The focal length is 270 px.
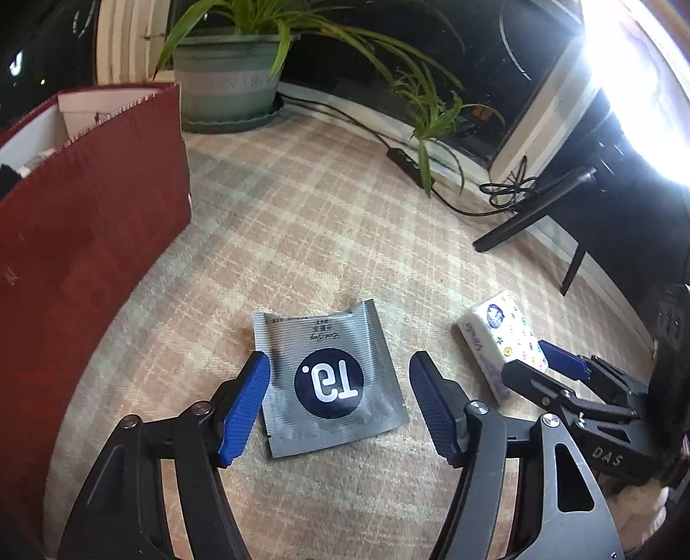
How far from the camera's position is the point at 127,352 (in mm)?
107

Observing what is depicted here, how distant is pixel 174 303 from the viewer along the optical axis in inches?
5.16

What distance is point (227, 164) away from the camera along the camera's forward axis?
0.683 ft

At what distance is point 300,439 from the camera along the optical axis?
112 millimetres

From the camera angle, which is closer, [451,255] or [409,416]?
[409,416]

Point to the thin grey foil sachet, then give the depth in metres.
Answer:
[329, 381], 0.130 metres

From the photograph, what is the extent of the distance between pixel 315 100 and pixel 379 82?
0.095m

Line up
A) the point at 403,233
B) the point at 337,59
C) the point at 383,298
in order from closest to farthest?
the point at 383,298
the point at 403,233
the point at 337,59

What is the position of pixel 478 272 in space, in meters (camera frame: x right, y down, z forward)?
(0.127, -0.013, 0.221)

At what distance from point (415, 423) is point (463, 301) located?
10.7 centimetres

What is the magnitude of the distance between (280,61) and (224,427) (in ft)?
0.777

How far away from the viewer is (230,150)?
22.2 cm

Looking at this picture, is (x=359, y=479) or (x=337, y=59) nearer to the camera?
(x=359, y=479)

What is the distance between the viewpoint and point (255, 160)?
22.1 cm

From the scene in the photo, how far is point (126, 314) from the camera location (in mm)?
117

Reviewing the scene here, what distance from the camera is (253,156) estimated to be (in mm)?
224

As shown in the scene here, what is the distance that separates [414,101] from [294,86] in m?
0.201

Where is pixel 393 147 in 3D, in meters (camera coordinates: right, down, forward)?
(0.070, -0.184, 0.310)
